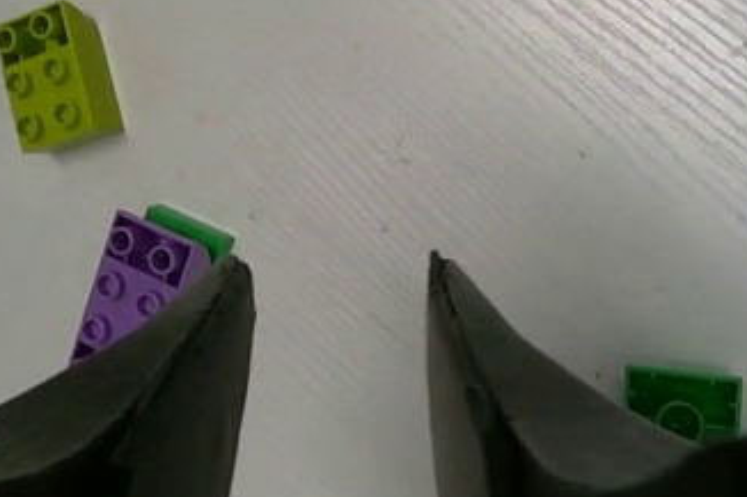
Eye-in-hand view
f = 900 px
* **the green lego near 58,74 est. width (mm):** 36
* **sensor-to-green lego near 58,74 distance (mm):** 310
